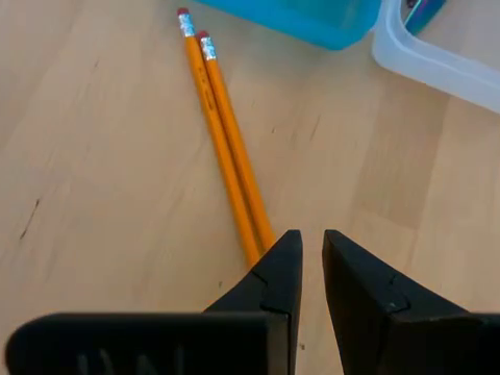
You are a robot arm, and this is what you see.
Should the end effector go left or right so it's aligned with the orange pencil seen at (205, 92)?
1) left 2) right
Answer: 1
As viewed from the wrist camera, by how much is the orange pencil seen at (205, 92) above or below the gripper's line?
1) up 4.3cm 2) down 4.3cm
Answer: 1
Estimate how much forward motion is left before the fingertips come level with the orange pencil seen at (205, 92).
1) 10.6cm 2) 38.7cm 3) 20.2cm
Answer: 1
